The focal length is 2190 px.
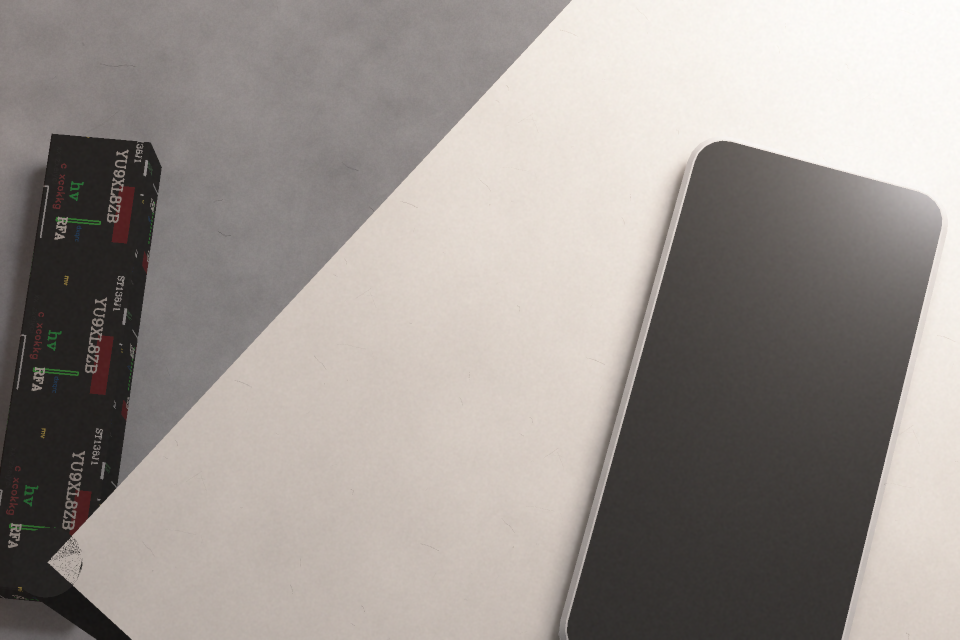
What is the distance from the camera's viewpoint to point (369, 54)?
1020 mm

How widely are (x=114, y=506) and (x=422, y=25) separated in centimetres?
46.9

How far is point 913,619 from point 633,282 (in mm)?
120

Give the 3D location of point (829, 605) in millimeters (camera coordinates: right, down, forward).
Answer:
(93, 76, 585)

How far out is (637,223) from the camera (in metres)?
0.621

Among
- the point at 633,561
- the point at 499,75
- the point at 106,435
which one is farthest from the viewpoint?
the point at 499,75

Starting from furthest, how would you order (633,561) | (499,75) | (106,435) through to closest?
(499,75)
(106,435)
(633,561)

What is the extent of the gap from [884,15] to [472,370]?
0.160 m

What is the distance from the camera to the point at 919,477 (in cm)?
60.2

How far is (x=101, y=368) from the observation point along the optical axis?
94.5 cm

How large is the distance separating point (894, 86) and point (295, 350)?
0.618 feet

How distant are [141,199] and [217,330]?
2.71 inches

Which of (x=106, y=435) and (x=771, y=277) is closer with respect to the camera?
(x=771, y=277)

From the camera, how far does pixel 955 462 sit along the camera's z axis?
0.603m

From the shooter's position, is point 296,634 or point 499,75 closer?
point 296,634

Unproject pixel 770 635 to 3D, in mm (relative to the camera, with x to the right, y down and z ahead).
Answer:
(77, 84, 583)

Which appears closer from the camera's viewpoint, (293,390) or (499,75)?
(293,390)

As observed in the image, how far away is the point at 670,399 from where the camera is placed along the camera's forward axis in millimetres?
600

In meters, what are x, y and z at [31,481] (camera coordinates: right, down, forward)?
(-0.191, 0.069, 0.932)

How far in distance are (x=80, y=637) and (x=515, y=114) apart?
16.46 inches

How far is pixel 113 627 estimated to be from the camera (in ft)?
2.201

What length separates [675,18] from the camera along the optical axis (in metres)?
0.638

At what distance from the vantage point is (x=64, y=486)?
3.055 feet
